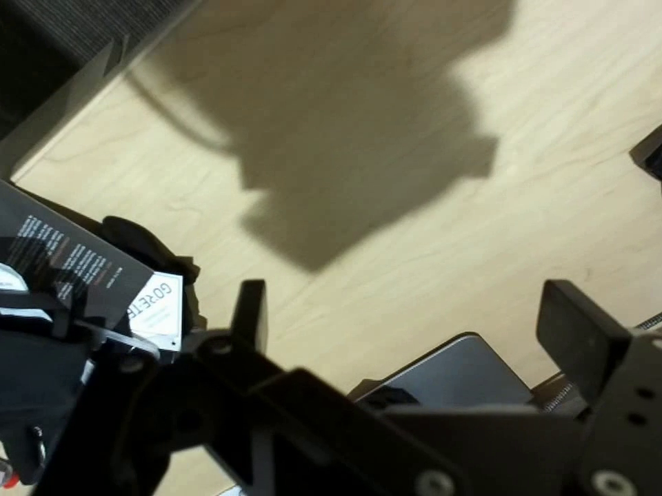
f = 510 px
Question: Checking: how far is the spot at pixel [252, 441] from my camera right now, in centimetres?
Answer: 9.7 centimetres.

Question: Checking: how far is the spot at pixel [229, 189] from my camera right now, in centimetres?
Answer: 32.0 centimetres.

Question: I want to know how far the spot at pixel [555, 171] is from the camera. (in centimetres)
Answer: 37.0 centimetres.

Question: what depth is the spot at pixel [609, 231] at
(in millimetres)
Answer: 426 millimetres.

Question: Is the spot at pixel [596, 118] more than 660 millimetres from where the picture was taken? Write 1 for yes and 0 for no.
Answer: 0

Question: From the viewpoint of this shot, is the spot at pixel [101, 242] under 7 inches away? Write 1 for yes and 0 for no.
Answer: 0

